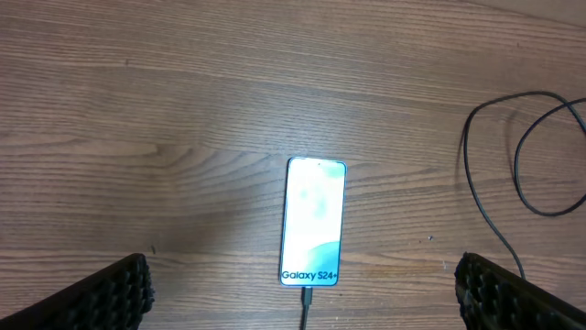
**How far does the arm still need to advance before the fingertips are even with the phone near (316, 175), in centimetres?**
About 26 cm

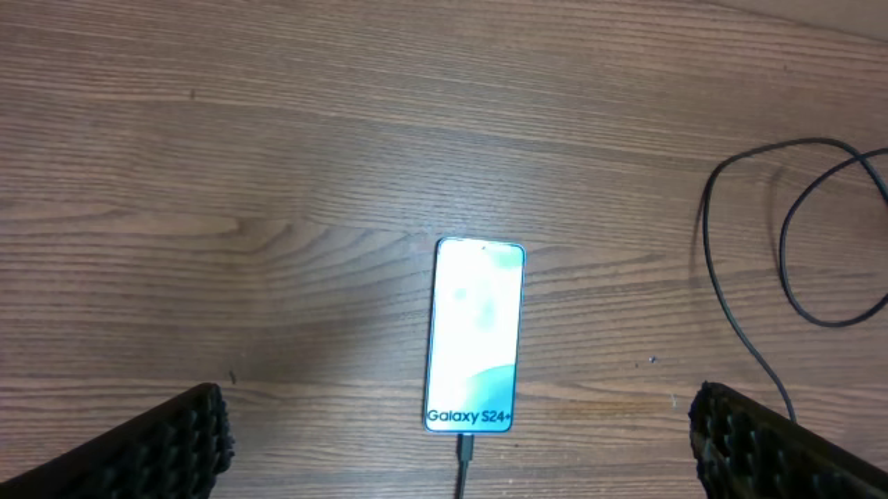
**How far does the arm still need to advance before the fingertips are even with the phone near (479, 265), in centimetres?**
About 26 cm

